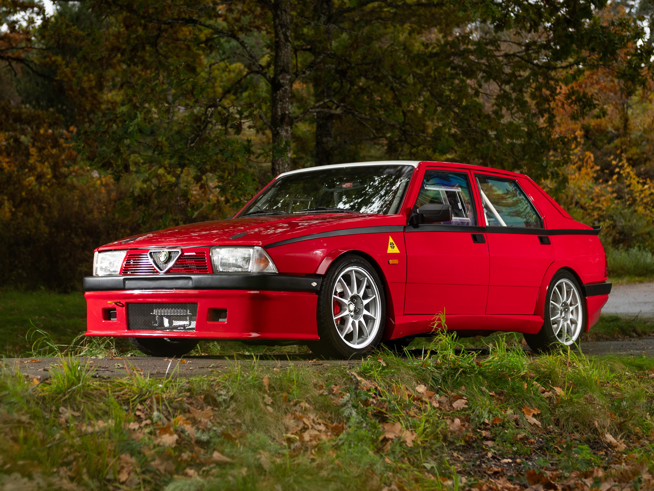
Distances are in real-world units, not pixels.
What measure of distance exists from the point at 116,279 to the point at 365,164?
238cm

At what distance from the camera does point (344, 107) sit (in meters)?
12.8

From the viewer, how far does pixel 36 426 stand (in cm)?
353

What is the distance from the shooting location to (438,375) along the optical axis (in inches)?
206

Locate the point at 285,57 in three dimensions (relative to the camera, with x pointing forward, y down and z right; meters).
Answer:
(11.20, -2.66, -0.58)

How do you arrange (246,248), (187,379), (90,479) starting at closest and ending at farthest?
(90,479), (187,379), (246,248)

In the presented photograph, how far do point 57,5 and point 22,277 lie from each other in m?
5.97

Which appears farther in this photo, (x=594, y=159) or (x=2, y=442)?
(x=594, y=159)

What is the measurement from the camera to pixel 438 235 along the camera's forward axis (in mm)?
6323

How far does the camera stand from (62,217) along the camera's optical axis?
17.1 m

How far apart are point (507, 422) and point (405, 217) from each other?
1.83 m

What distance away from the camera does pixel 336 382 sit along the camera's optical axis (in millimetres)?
4765

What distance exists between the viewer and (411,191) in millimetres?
6369

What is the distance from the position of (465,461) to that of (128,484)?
198cm

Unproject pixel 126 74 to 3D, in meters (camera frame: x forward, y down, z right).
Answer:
(13.49, -2.91, -3.41)

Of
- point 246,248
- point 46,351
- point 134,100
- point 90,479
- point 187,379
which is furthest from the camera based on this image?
point 134,100

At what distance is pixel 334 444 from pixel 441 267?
2.58 m

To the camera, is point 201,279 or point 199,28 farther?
point 199,28

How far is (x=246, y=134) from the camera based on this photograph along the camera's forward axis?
1173 inches

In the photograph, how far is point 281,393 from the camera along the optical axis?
4.38m

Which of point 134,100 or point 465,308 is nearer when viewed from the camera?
point 465,308

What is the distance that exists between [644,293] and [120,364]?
14162 mm

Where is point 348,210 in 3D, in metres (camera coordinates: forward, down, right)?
(6.36, -0.28, 0.17)
